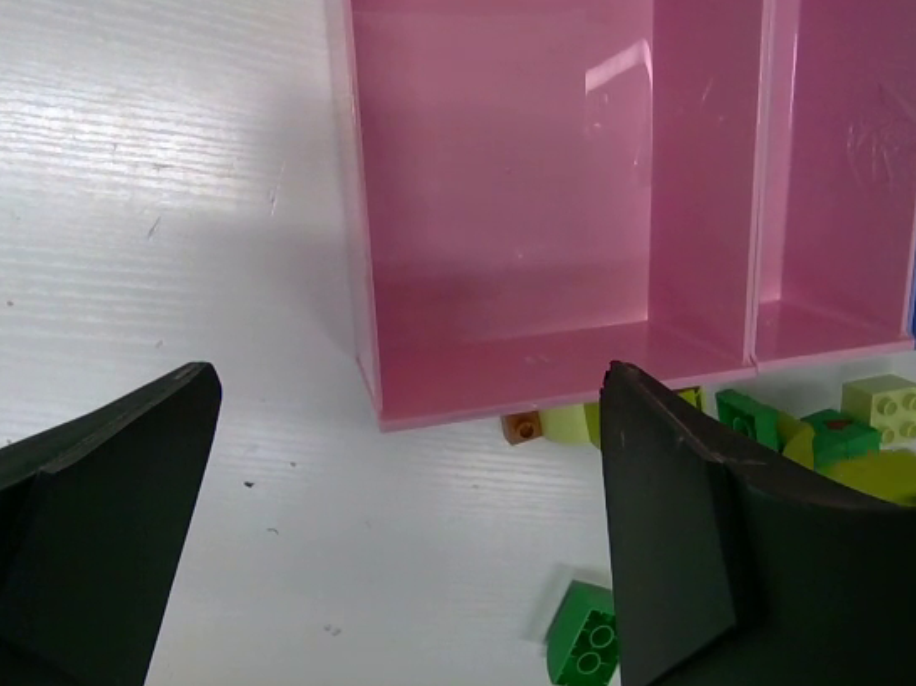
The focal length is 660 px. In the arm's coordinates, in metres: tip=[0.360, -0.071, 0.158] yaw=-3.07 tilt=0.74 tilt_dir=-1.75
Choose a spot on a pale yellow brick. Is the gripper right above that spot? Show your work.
Pale yellow brick: pixel (884, 403)
Spot straight below the gripper: (326, 289)
Offset right in the image ≈ 0.286 m
Offset up in the image ≈ -0.065 m
Image right, in the arm's axes = (cos(yaw), sin(yaw)) = (cos(-3.07), sin(-3.07)) = (-0.997, -0.072)
Image up, in the arm's axes = (-sin(yaw), cos(yaw)) = (0.072, -0.997)
Move = offset right × image right + offset up × image up = 0.286 × (-0.997, -0.072) + (-0.065) × (0.072, -0.997) = (-0.290, 0.044) m
New position = tip + move = (0.360, -0.071) + (-0.290, 0.044) = (0.070, -0.027) m
Length of the move = √((-0.290)² + 0.044²) = 0.293 m
Lined up (within 0.02 m)? 0.293 ≥ 0.02, so no
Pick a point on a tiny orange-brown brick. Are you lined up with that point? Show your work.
Tiny orange-brown brick: pixel (522, 428)
Spot straight below the gripper: (326, 289)
Offset right in the image ≈ 0.091 m
Offset up in the image ≈ -0.069 m
Image right, in the arm's axes = (cos(yaw), sin(yaw)) = (cos(-3.07), sin(-3.07)) = (-0.997, -0.072)
Image up, in the arm's axes = (-sin(yaw), cos(yaw)) = (0.072, -0.997)
Move = offset right × image right + offset up × image up = 0.091 × (-0.997, -0.072) + (-0.069) × (0.072, -0.997) = (-0.096, 0.062) m
New position = tip + move = (0.360, -0.071) + (-0.096, 0.062) = (0.264, -0.009) m
Length of the move = √((-0.096)² + 0.062²) = 0.114 m
Lined up (within 0.02 m)? 0.114 ≥ 0.02, so no
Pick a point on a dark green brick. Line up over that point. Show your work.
Dark green brick: pixel (588, 638)
Spot straight below the gripper: (326, 289)
Offset right in the image ≈ 0.128 m
Offset up in the image ≈ -0.182 m
Image right, in the arm's axes = (cos(yaw), sin(yaw)) = (cos(-3.07), sin(-3.07)) = (-0.997, -0.072)
Image up, in the arm's axes = (-sin(yaw), cos(yaw)) = (0.072, -0.997)
Move = offset right × image right + offset up × image up = 0.128 × (-0.997, -0.072) + (-0.182) × (0.072, -0.997) = (-0.141, 0.172) m
New position = tip + move = (0.360, -0.071) + (-0.141, 0.172) = (0.219, 0.101) m
Length of the move = √((-0.141)² + 0.172²) = 0.222 m
Lined up before moving (within 0.02 m)? 0.222 ≥ 0.02, so no
